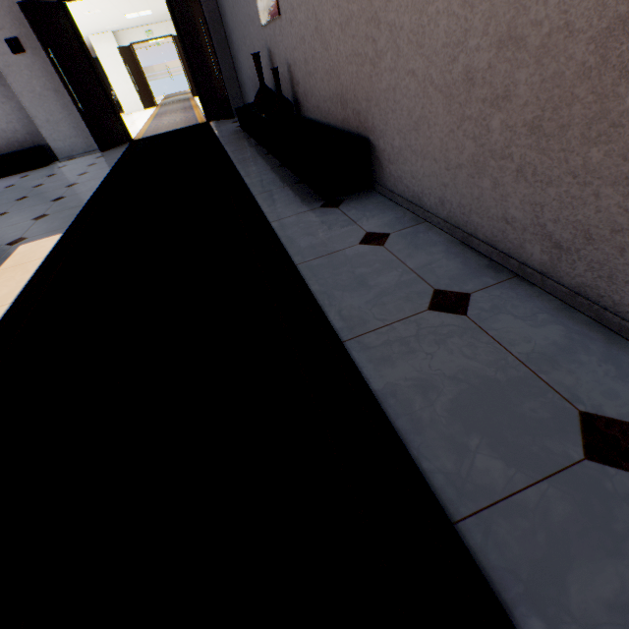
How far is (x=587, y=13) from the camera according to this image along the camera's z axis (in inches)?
37.7

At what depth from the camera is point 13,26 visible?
5.79 m

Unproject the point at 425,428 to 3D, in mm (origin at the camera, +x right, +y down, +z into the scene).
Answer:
(365, 375, 1038)

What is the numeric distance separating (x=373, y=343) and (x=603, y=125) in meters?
1.06

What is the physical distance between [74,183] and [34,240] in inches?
99.0

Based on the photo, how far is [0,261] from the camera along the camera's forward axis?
2930 millimetres

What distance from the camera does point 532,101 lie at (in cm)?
120

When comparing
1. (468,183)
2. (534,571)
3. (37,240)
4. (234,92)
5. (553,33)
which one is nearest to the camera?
(534,571)

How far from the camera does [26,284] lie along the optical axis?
2.45 meters

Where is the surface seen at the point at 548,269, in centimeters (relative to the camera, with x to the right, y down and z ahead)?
(103, -20, 138)

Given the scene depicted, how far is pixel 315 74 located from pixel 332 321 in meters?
2.79

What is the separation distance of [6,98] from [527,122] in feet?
32.0

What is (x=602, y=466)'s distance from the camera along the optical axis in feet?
2.85

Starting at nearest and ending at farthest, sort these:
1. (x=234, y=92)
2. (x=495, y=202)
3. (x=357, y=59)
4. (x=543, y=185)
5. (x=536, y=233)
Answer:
(x=543, y=185) → (x=536, y=233) → (x=495, y=202) → (x=357, y=59) → (x=234, y=92)

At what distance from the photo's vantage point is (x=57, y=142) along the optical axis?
692 centimetres

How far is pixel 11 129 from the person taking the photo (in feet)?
22.5

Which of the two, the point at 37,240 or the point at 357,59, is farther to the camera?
the point at 37,240

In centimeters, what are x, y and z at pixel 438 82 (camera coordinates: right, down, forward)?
(64, -119, 161)

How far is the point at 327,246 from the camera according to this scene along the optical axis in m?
2.07

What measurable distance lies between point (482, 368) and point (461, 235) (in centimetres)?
95

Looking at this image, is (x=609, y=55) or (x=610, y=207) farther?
(x=610, y=207)

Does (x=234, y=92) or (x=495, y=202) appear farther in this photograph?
(x=234, y=92)

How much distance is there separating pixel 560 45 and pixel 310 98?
287cm
